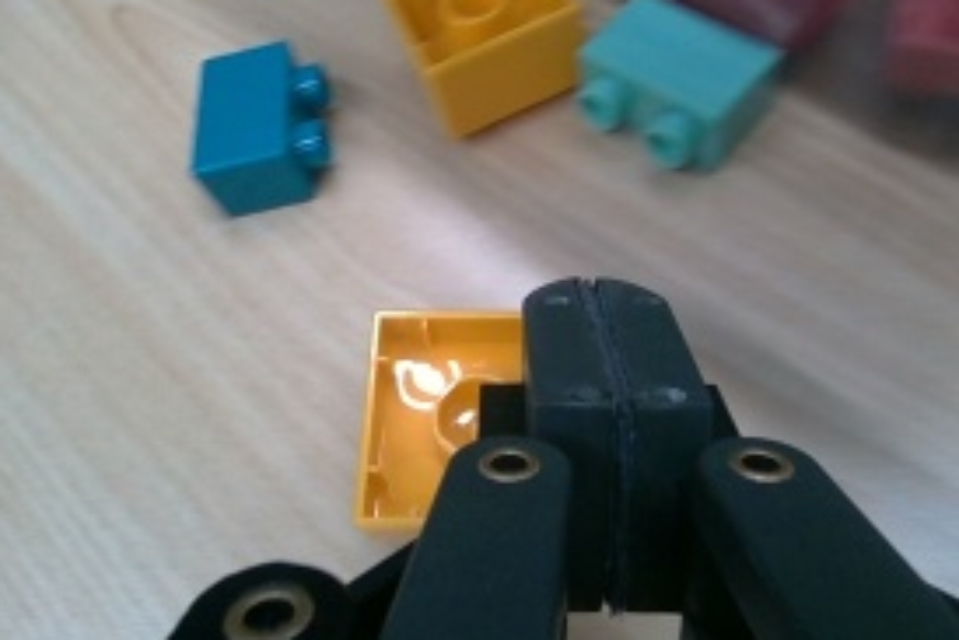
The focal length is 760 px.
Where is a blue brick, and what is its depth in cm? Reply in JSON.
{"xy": [250, 131], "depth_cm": 14.8}
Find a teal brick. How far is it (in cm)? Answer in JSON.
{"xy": [670, 71], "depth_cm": 13.8}
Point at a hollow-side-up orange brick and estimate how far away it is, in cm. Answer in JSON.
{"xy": [404, 410], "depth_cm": 10.8}
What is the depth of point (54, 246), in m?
0.162
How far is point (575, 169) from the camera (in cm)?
14.9
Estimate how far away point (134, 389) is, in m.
0.142
